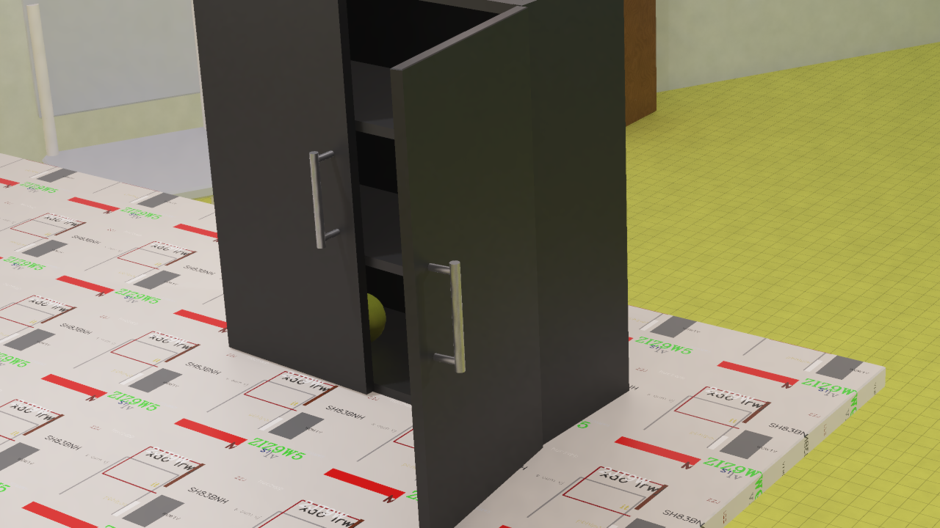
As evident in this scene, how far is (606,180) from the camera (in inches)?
86.73

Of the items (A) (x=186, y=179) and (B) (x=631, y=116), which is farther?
(B) (x=631, y=116)

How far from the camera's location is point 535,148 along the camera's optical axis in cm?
208.2

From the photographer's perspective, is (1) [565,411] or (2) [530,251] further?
(1) [565,411]

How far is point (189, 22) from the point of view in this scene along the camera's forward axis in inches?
173.65

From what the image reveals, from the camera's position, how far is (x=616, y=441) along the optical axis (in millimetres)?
2220

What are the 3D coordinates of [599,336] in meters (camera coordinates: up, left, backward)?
(-0.087, -0.157, -2.263)

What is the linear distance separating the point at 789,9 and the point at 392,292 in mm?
3966

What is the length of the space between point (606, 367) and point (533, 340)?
0.592 feet

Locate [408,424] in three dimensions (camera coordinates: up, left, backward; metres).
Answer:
(-0.196, 0.075, -2.283)

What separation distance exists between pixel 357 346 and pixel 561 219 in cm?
34.8

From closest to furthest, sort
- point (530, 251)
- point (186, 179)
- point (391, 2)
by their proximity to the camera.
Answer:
point (530, 251) < point (391, 2) < point (186, 179)

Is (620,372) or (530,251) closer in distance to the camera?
(530,251)

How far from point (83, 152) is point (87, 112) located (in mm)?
1042

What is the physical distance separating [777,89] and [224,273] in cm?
393.0

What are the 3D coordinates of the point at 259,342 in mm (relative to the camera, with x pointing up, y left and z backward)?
(-103, 277, -2465)

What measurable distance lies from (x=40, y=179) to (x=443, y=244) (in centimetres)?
144.9

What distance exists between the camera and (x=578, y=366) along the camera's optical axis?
224.2 cm

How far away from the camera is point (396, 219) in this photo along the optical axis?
2409mm

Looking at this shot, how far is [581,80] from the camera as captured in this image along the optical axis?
212.1 cm

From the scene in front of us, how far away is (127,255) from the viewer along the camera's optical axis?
284.4cm

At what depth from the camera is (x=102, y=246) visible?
2.885m

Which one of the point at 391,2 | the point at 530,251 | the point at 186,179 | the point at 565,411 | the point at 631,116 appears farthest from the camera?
the point at 631,116
